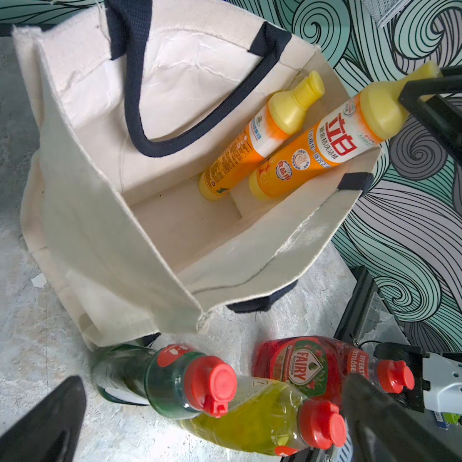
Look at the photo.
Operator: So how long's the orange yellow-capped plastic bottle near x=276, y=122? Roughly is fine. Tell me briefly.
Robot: Roughly 23cm.
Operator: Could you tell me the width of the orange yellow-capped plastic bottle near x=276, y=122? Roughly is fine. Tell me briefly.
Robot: Approximately 5cm.
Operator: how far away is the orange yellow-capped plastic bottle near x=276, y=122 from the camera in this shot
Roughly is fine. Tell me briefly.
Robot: 33cm, roughly.
